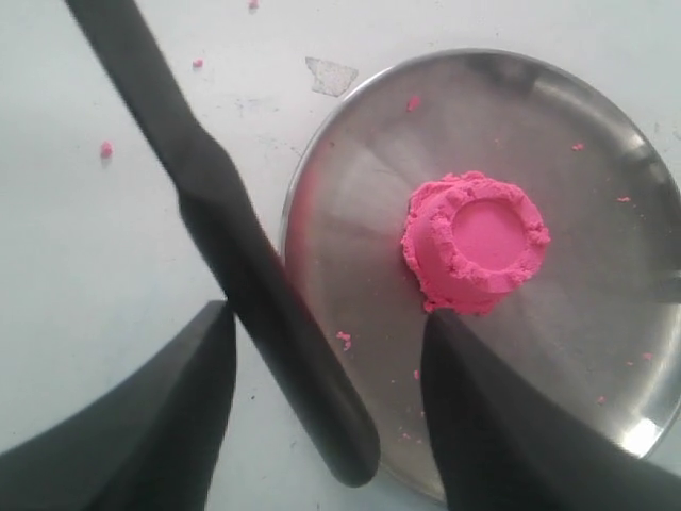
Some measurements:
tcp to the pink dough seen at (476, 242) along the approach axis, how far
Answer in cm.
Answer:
about 13.5 cm
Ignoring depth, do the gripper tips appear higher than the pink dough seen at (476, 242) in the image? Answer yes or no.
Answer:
no
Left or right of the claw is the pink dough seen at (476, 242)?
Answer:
right
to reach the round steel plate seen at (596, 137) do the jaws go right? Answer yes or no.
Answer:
yes
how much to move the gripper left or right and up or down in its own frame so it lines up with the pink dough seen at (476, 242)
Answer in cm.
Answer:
right 6.9 cm, then down 2.3 cm
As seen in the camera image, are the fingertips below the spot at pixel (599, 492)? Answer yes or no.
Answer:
no
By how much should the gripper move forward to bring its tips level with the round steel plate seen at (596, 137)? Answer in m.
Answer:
about 0.212 m
